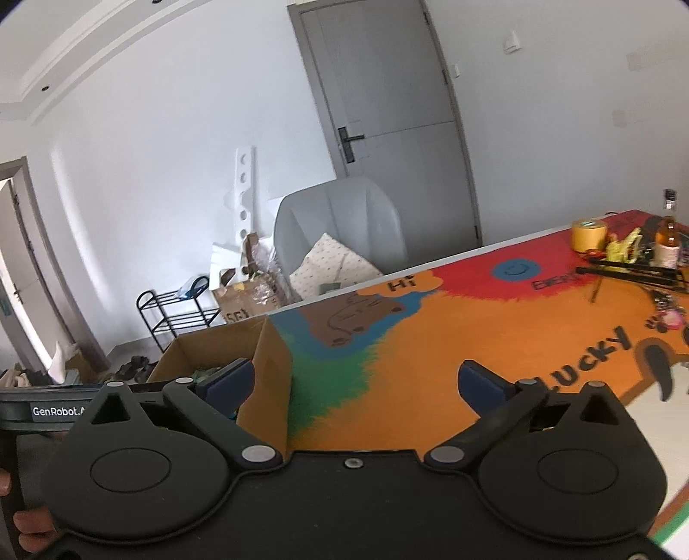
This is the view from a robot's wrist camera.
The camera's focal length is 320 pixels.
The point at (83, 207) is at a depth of 1.790 m.
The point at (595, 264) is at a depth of 0.455 m.
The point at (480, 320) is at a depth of 0.440 m.
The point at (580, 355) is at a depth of 0.309 m.
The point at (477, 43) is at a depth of 1.186 m.
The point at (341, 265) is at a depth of 1.155 m.
